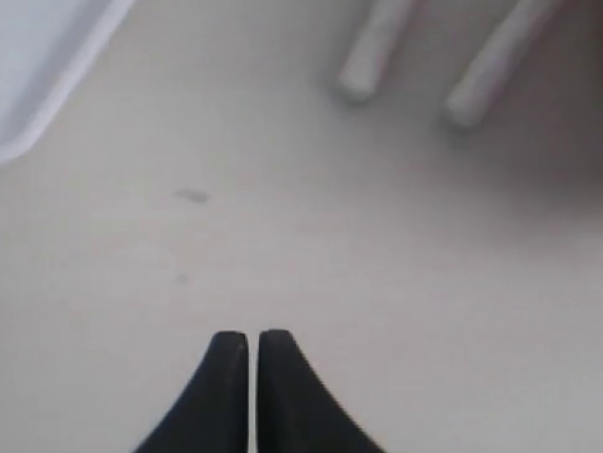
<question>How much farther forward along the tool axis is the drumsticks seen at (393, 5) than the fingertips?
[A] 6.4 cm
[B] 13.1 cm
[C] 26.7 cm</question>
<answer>B</answer>
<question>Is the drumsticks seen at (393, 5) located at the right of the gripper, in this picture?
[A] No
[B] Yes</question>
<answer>B</answer>
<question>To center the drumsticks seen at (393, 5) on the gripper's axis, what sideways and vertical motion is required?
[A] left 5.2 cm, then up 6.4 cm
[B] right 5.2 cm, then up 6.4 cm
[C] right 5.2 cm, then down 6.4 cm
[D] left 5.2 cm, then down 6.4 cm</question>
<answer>B</answer>
